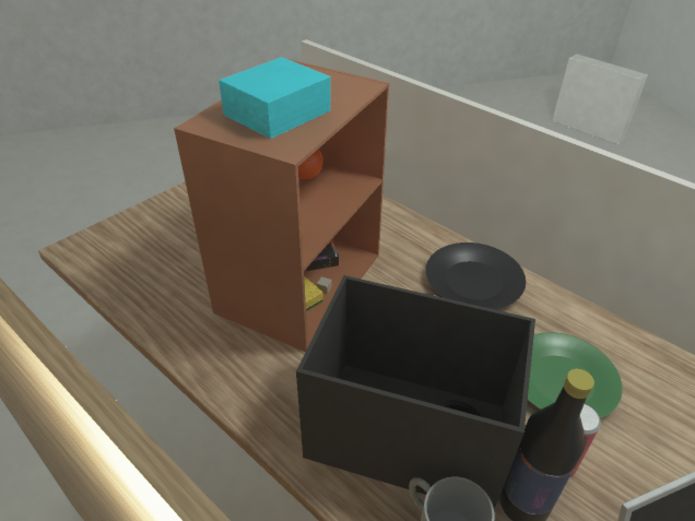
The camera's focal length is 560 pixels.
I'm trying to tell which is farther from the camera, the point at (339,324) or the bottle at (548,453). the point at (339,324)
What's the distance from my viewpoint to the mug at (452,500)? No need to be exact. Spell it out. eight hundred six millimetres
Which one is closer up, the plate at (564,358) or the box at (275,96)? the box
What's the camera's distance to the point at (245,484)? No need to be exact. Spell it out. one thousand seven hundred ninety-five millimetres
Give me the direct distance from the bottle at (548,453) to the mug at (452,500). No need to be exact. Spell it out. one hundred eighty-two millimetres
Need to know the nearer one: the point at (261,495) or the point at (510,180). the point at (510,180)
